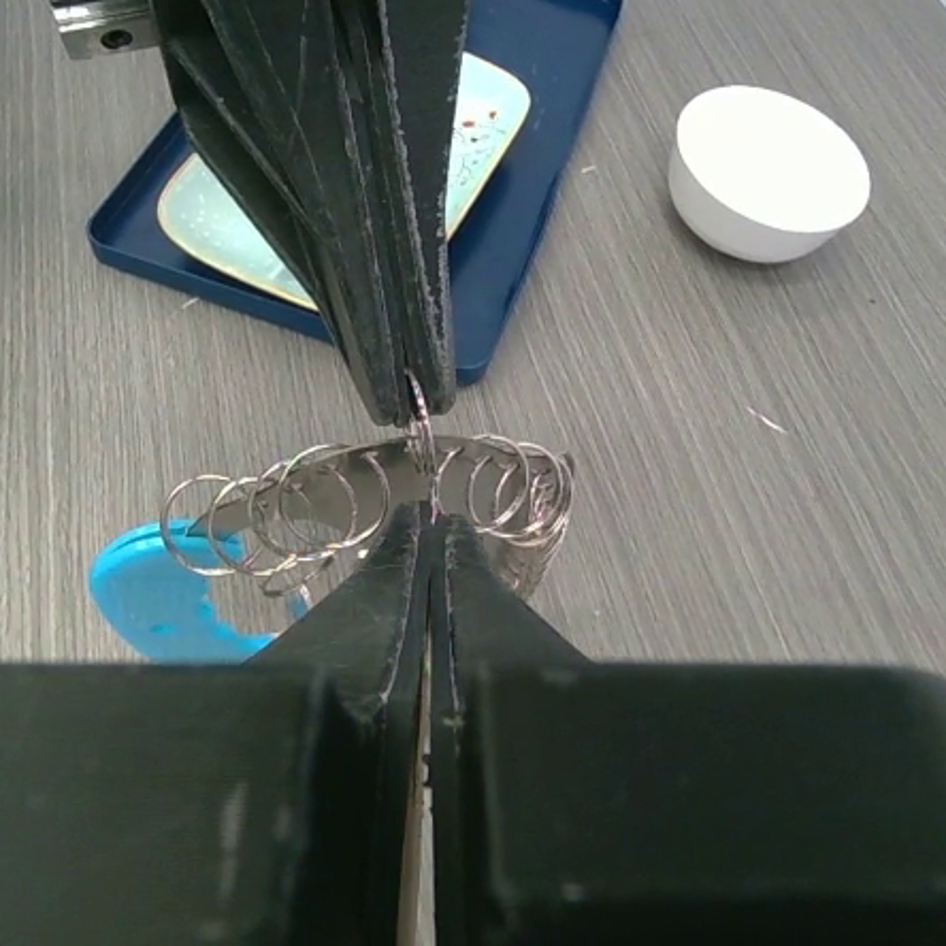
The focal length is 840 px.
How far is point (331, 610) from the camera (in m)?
0.097
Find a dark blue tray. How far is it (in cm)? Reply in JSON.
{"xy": [542, 18], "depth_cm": 56.5}
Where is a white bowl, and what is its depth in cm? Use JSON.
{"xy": [770, 177], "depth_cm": 48.4}
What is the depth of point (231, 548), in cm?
18.3
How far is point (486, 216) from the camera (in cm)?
46.4
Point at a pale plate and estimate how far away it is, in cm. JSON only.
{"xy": [201, 220], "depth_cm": 41.0}
